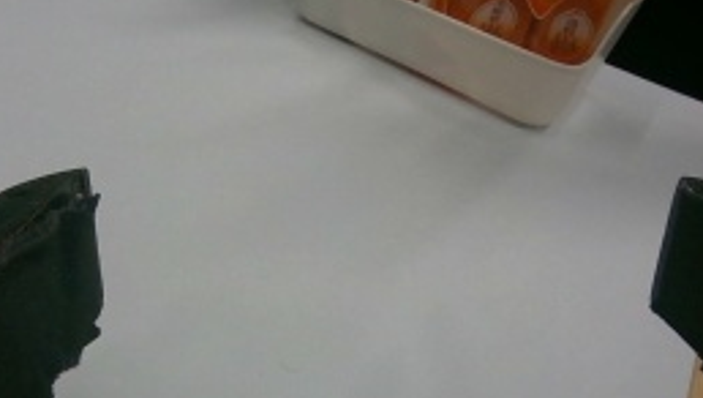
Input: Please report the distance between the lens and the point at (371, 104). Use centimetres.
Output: I'd say 37.5 centimetres.
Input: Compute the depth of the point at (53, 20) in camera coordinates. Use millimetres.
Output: Approximately 363 millimetres.
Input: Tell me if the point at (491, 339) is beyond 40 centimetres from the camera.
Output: no
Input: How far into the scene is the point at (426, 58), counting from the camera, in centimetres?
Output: It's about 40.8 centimetres away.
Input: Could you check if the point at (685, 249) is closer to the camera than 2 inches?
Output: no
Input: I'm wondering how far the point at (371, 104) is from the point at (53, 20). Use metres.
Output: Close to 0.211 metres.
